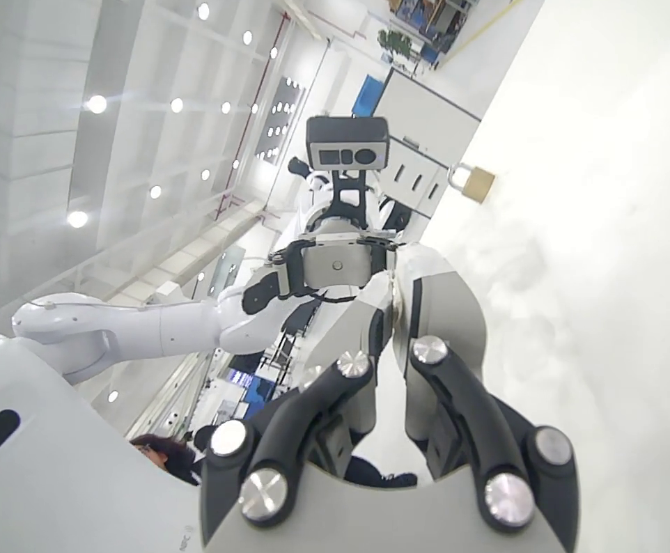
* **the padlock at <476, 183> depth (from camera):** 0.44 meters
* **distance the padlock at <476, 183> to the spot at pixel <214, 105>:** 5.77 meters
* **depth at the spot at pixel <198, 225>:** 6.24 meters
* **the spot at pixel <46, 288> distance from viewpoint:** 4.10 meters
